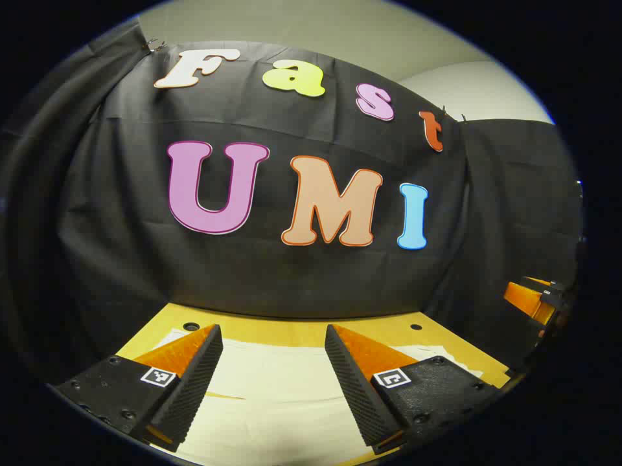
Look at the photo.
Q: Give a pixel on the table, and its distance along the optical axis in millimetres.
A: [303, 331], 626 millimetres
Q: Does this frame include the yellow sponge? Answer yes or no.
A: No
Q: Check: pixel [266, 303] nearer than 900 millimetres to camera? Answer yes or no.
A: Yes
